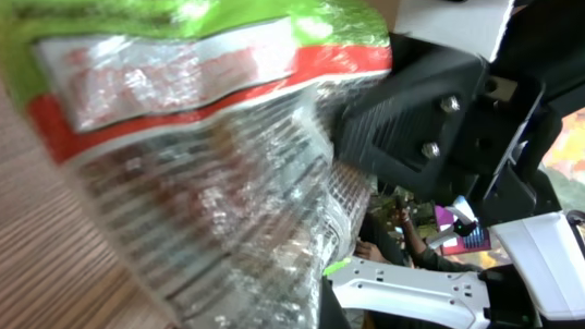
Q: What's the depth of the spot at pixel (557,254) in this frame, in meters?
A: 0.312 meters from the camera.
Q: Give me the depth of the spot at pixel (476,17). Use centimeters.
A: Estimated at 14.7 centimeters.
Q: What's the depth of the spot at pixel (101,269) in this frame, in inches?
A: Its depth is about 14.0 inches.
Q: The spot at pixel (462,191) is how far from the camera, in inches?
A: The camera is 6.6 inches from the spot at pixel (462,191).
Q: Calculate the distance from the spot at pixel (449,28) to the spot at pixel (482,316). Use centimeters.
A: My estimate is 36.7 centimeters.
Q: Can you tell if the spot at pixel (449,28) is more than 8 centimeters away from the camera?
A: Yes.
